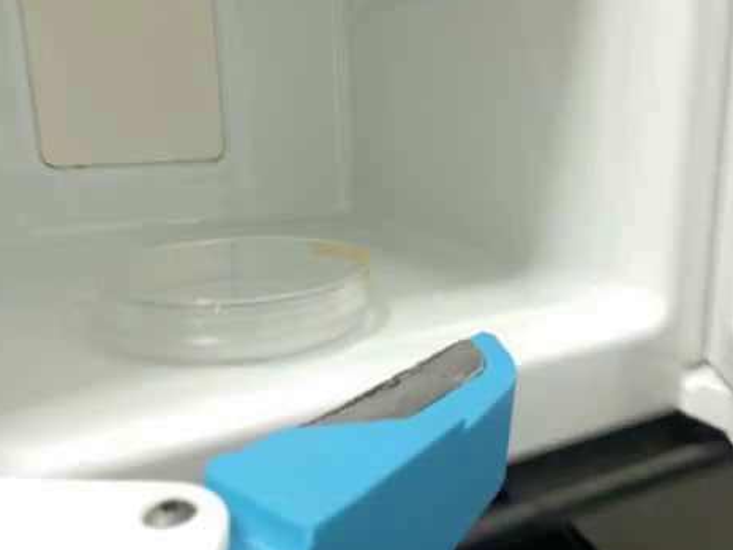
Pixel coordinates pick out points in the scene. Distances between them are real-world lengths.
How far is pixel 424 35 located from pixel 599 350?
0.197 m

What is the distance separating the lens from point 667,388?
0.245 meters

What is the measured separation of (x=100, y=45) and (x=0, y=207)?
0.098 m

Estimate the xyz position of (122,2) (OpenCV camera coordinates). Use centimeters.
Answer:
(-12.4, -13.9, 36.9)

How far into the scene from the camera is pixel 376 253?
355 mm

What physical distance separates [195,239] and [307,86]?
0.110m

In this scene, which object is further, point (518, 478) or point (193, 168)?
point (193, 168)

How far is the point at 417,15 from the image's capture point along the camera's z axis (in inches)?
14.08

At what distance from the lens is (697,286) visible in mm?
243

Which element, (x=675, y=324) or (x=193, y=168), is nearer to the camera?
(x=675, y=324)

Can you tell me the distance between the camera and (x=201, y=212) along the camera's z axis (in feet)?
1.347

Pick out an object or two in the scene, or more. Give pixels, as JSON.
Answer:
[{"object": "dish", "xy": [233, 305]}]

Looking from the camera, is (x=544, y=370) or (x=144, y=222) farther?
(x=144, y=222)

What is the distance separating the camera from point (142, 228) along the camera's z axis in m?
0.400

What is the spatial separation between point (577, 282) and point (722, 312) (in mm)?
55

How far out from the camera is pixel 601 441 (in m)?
0.240

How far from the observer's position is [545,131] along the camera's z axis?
0.286 meters

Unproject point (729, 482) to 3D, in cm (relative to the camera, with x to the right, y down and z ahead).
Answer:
(13.3, 7.6, 26.0)
